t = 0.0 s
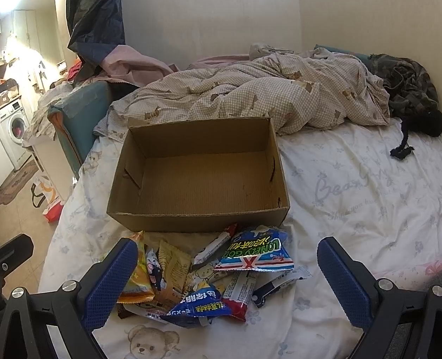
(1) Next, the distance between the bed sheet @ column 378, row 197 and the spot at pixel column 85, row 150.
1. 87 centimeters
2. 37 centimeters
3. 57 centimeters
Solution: 1.
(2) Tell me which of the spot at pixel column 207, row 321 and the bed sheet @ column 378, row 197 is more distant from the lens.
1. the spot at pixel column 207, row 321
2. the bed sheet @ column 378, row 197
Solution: 2.
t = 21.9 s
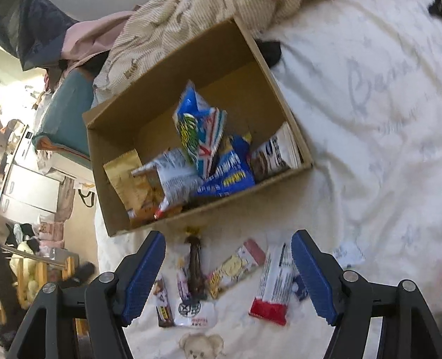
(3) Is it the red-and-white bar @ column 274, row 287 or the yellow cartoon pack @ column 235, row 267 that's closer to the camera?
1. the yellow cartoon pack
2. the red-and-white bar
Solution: 2.
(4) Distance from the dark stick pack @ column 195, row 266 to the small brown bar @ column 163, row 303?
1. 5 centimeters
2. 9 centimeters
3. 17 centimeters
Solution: 2.
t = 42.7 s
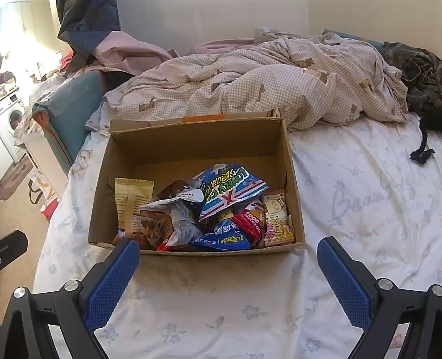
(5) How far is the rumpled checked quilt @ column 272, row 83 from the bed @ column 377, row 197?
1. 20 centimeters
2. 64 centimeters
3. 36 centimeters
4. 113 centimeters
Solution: 3.
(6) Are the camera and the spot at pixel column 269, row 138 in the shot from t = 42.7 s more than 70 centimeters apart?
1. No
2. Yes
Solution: 1.
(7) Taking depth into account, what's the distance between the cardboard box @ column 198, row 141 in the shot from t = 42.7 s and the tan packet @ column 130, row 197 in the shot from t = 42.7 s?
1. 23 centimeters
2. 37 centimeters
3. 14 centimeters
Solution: 3.
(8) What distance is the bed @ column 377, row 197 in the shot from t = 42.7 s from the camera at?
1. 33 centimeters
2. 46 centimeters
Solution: 1.
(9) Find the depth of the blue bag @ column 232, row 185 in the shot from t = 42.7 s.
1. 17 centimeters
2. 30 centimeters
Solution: 2.
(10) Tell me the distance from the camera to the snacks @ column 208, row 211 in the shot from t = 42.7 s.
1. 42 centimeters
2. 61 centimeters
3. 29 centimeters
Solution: 3.
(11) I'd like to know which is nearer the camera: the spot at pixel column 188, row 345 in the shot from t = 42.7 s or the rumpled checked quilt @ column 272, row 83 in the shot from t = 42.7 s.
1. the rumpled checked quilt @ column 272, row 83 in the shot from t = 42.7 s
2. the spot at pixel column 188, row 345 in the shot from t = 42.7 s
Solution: 2.
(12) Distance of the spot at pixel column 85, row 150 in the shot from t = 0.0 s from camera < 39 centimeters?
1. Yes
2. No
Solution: 2.
